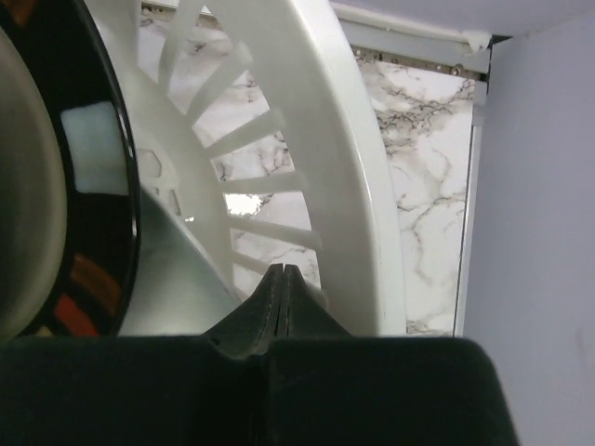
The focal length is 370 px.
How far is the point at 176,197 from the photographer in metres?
0.23

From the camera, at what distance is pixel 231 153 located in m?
0.24

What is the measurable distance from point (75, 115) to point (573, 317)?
12.86 inches

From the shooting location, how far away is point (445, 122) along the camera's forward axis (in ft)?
1.01

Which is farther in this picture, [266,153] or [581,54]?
[581,54]

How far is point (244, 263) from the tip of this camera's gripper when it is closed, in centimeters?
10.9

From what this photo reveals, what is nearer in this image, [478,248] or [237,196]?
[237,196]

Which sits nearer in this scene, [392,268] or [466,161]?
[392,268]

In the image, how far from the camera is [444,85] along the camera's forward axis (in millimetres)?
305

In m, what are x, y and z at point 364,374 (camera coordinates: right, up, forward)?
(0.006, -0.013, 0.032)

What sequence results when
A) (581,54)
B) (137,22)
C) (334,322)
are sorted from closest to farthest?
(334,322) → (137,22) → (581,54)

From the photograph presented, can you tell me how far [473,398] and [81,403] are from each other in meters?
0.03

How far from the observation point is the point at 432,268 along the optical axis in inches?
12.54

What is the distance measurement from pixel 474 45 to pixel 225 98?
0.23 m

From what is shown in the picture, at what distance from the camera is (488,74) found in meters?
0.33

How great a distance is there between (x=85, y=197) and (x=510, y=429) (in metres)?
0.12

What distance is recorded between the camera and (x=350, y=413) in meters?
0.03

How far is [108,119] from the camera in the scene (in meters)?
0.10

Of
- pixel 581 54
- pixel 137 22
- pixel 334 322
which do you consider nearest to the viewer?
pixel 334 322

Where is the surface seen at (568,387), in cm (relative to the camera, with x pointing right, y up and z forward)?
(19.8, -12.0, 26.6)

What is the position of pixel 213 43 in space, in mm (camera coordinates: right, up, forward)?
(-55, 116, 232)

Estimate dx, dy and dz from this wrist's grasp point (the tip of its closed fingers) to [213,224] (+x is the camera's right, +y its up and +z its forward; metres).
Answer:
(-0.052, 0.020, 0.094)

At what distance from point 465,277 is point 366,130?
28.3cm

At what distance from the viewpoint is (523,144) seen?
308 mm

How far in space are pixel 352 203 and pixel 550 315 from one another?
263 millimetres

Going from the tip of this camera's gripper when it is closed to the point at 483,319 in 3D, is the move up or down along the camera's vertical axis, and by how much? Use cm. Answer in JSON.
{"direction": "down", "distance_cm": 6.5}

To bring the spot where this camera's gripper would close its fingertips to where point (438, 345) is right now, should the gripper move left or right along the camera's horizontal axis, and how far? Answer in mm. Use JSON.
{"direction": "right", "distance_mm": 19}
